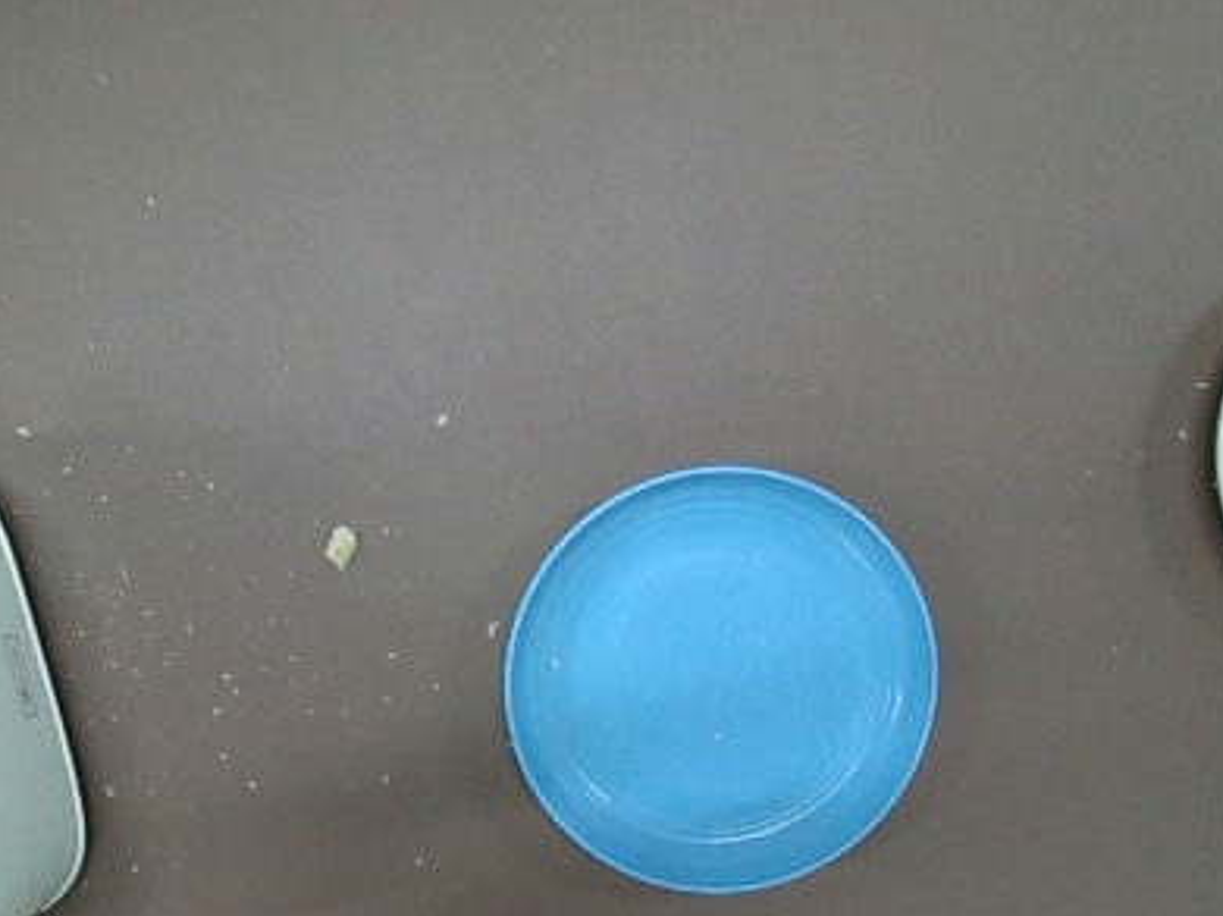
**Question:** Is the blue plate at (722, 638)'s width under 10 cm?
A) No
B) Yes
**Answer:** A

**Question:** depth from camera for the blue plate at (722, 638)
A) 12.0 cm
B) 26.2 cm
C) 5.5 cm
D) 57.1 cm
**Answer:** D

